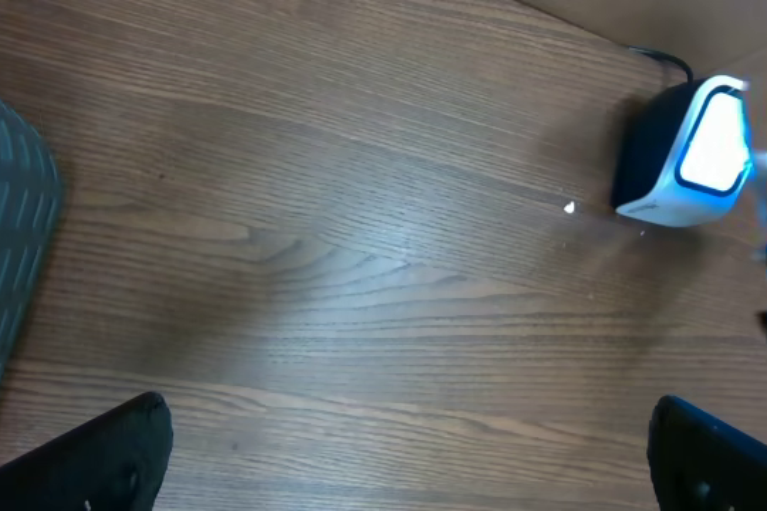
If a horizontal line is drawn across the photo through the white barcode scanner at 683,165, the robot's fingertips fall below it.
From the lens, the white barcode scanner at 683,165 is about 389 mm away.
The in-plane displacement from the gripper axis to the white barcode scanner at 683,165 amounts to 237 mm right and 29 mm down.
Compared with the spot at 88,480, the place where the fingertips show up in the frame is higher.
